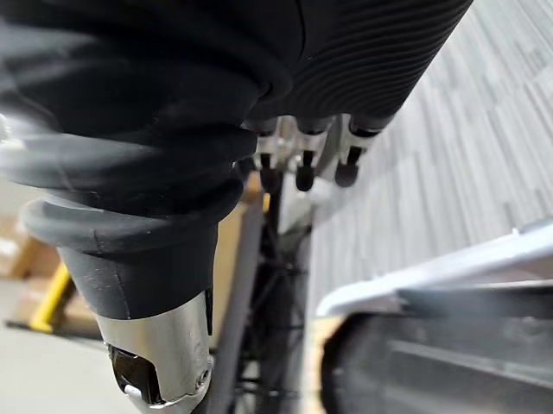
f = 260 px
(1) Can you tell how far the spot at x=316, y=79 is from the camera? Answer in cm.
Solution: About 7.6cm.
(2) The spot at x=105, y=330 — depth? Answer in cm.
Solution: About 6.8cm.
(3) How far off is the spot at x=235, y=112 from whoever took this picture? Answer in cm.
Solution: About 6.3cm.
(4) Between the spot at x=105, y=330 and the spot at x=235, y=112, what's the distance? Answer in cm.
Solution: About 6.5cm.
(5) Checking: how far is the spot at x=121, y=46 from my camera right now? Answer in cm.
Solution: About 4.1cm.
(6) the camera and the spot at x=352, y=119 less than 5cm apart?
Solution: No.
